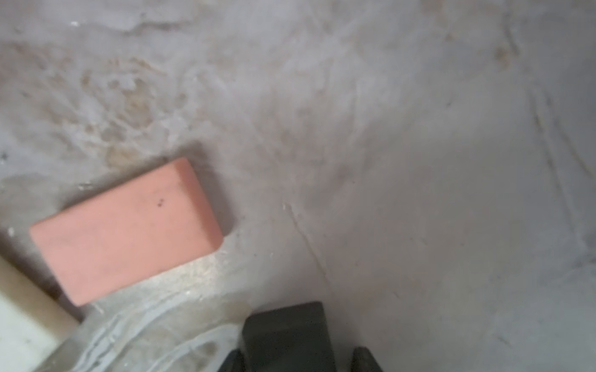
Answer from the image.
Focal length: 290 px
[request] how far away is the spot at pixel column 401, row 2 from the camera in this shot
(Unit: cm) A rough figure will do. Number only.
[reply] 7
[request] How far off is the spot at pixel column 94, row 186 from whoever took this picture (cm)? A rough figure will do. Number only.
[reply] 8
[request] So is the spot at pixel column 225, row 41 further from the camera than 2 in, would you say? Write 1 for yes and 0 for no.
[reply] 1
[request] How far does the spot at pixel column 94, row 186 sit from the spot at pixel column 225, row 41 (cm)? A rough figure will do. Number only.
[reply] 5
